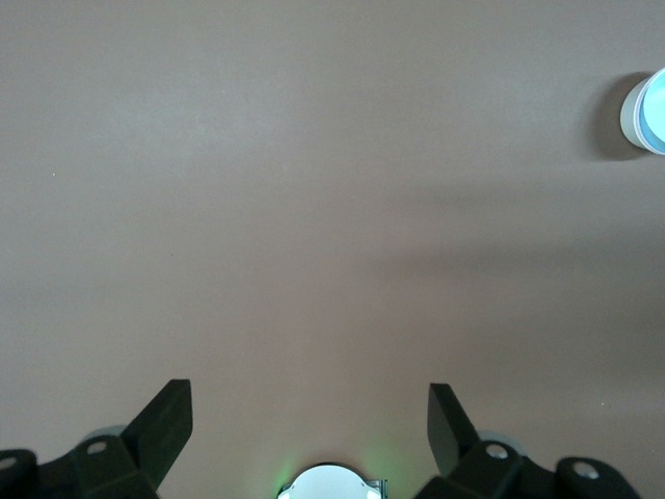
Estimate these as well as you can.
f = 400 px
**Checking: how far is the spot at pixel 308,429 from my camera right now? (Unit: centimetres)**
Estimated at 68.7 cm.

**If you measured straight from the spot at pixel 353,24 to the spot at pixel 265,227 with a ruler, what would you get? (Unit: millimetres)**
They're about 309 mm apart.

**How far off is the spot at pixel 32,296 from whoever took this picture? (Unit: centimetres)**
It's 63.5 cm away.

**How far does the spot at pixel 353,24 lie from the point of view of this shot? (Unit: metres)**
Estimated at 0.545 m.

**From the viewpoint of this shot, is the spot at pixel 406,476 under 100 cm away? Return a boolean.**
true

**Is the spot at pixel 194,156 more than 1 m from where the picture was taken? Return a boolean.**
false

